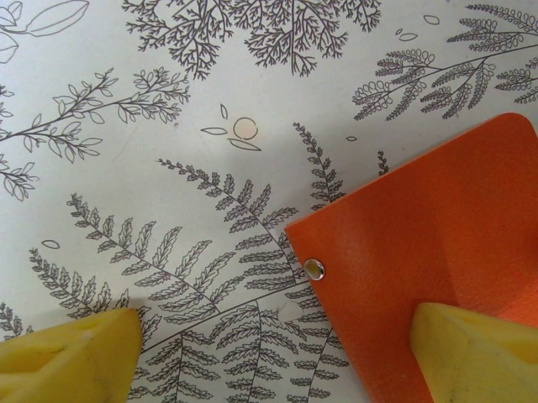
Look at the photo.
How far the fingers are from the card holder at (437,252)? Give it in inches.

about 2.0 inches

